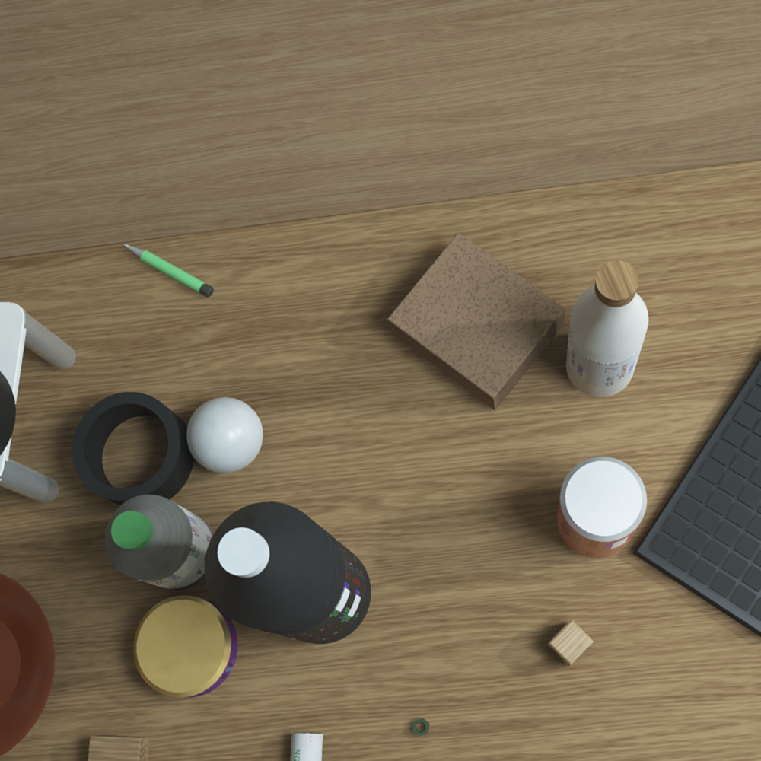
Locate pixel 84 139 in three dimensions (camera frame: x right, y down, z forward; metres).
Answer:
(-0.538, -0.438, 2.260)

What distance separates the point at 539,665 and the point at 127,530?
1.187 feet

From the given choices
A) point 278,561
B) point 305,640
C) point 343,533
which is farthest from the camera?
point 343,533

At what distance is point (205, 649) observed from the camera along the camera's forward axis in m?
1.049

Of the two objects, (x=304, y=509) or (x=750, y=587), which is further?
(x=304, y=509)

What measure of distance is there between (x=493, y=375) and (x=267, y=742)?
1.205 ft

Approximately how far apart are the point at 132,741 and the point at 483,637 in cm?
30.8

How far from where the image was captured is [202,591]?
1.097m

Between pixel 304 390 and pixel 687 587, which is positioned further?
pixel 304 390

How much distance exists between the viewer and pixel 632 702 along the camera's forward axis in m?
1.031

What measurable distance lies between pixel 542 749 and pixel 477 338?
0.349 meters

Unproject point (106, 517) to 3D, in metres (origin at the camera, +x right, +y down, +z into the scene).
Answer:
(-0.248, 0.124, 1.124)

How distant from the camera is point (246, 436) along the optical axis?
1070 millimetres

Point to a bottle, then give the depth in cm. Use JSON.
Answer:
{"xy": [606, 332], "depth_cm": 94.1}

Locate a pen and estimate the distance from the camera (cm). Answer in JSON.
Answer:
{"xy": [173, 271], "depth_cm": 116.5}

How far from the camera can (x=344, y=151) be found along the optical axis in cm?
219.3

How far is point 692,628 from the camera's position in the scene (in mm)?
1040

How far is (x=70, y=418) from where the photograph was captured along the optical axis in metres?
1.152

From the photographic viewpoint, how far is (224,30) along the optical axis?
2.282 m
